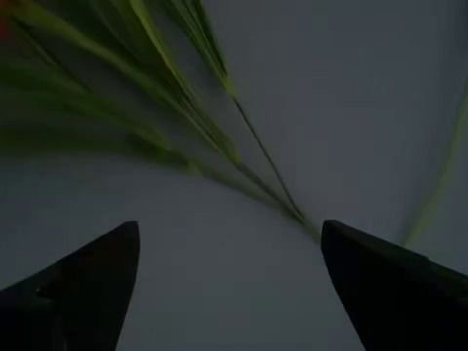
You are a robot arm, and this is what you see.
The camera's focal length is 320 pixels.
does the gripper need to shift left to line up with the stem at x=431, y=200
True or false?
False

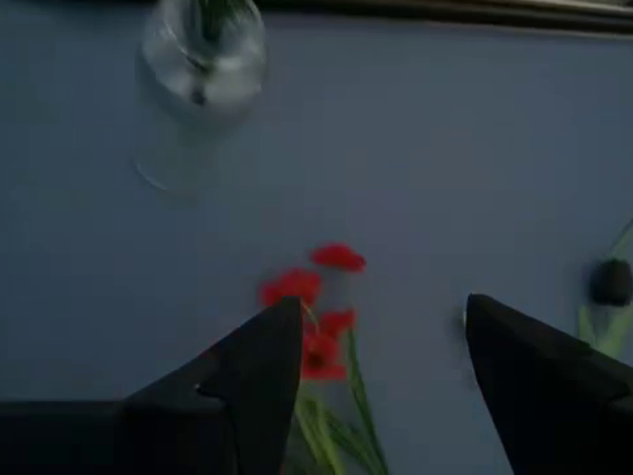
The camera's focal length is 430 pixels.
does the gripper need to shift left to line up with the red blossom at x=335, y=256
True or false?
True

